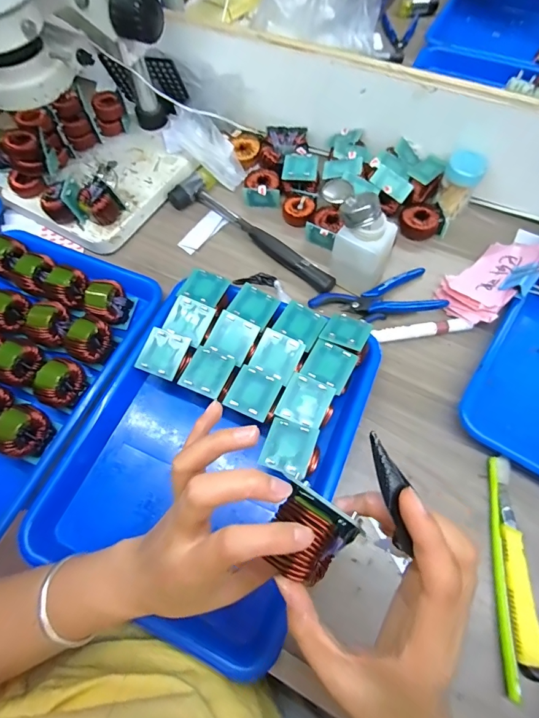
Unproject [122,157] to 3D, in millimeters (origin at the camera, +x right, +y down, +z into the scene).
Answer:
(-216, -297, 580)

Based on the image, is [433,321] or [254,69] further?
[254,69]

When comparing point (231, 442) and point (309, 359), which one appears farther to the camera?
point (309, 359)

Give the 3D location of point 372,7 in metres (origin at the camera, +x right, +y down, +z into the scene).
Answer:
(0.159, -0.544, 0.609)

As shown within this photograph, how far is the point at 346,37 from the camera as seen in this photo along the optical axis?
2.009ft

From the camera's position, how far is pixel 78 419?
400 mm

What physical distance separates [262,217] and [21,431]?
0.394m

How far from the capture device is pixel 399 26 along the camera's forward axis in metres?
0.774

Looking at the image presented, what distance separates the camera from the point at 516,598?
13.15 inches

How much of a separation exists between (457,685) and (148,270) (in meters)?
0.544

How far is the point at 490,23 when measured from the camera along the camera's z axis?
764 mm

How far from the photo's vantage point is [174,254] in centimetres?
53.0

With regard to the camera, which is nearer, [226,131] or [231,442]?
[231,442]

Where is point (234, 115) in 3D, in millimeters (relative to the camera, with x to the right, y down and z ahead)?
(-51, -361, 584)

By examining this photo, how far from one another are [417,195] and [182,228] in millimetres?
320

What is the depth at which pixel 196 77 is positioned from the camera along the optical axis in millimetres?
585

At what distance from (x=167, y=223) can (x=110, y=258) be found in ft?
0.305

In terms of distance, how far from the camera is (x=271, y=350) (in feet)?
1.311

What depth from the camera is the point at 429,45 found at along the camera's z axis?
697mm

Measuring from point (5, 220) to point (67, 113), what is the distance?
0.564 ft

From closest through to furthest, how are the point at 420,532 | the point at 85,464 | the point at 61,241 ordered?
the point at 420,532
the point at 85,464
the point at 61,241

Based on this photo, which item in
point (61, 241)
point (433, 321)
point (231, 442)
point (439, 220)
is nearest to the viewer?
point (231, 442)

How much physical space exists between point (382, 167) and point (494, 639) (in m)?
0.513
